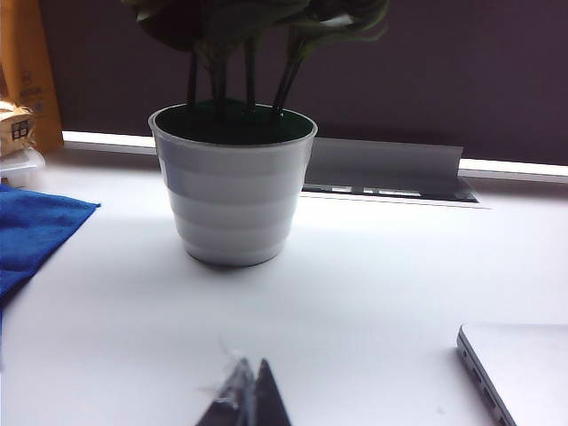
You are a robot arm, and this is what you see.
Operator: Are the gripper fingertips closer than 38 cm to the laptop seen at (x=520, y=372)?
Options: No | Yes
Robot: Yes
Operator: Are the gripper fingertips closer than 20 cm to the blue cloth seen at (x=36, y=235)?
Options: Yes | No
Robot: No
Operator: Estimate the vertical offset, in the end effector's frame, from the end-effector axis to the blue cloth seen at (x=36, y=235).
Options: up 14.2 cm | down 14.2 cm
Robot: down 14.2 cm
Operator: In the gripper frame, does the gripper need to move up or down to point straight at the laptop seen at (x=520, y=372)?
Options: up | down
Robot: down
